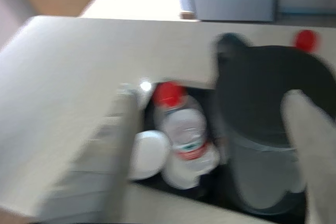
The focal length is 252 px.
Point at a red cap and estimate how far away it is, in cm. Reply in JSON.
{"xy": [306, 40], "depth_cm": 54.9}
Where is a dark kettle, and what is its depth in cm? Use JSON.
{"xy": [273, 92], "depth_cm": 22.3}
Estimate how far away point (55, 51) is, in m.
0.705
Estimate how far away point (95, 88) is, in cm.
60.3
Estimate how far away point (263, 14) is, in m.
1.771
